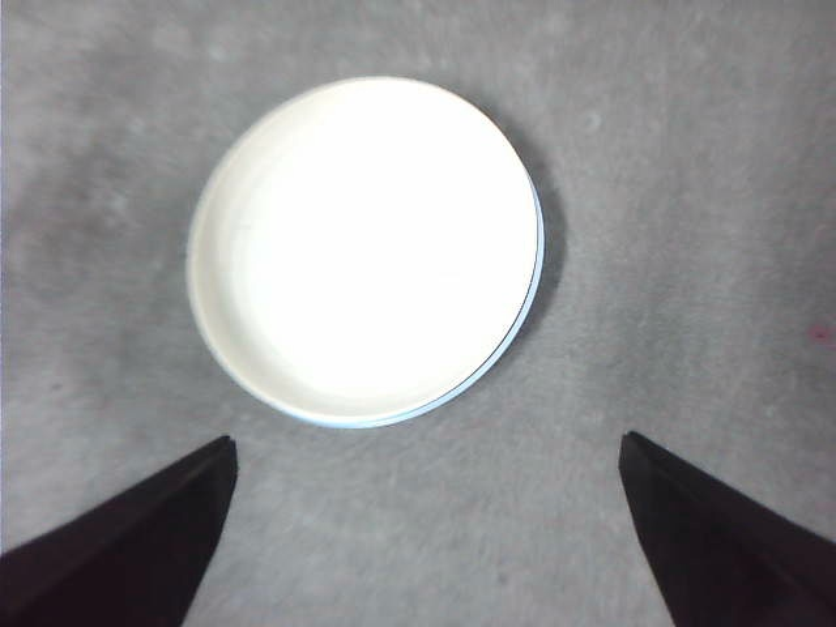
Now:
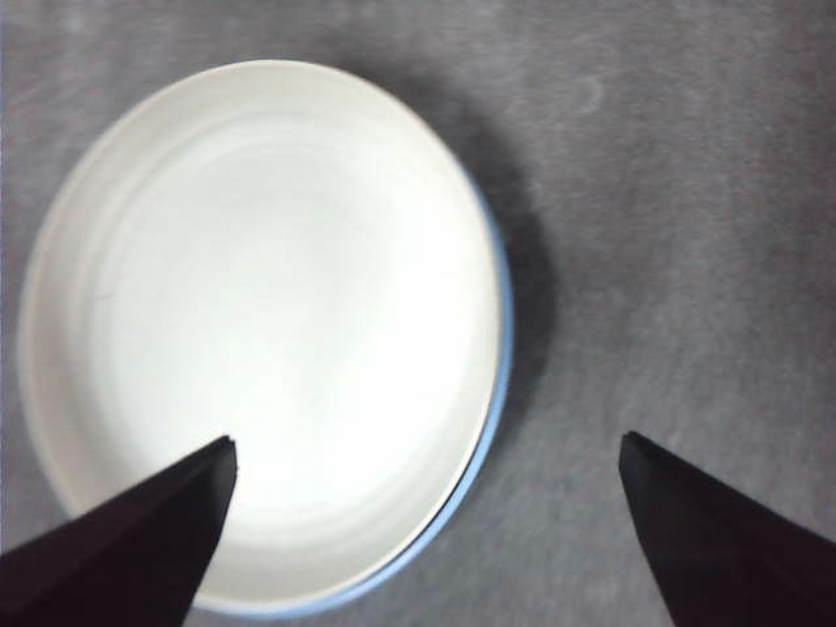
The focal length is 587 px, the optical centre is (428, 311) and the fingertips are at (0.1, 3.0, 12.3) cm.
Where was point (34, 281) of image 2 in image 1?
[201, 221]
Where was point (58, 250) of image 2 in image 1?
[217, 200]
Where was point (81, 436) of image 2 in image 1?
[226, 320]
